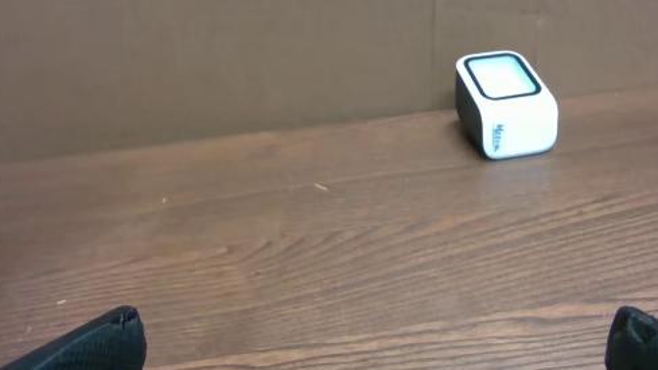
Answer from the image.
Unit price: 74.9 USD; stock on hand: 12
Which is nearer in depth, the spot at pixel (561, 324) or the spot at pixel (571, 121)? The spot at pixel (561, 324).
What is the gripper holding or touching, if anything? Nothing
Is the spot at pixel (557, 221) in excess of 700 millimeters from the lens? Return a boolean. False
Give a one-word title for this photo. Tabletop
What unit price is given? 74.9 USD
which one is more distant the spot at pixel (633, 331) or the point @ (506, 105) The point @ (506, 105).
From where the camera stands, is the spot at pixel (222, 3) or the spot at pixel (267, 225) closer? The spot at pixel (267, 225).
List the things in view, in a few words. Boxy white device, wooden surface, dark gripper tips
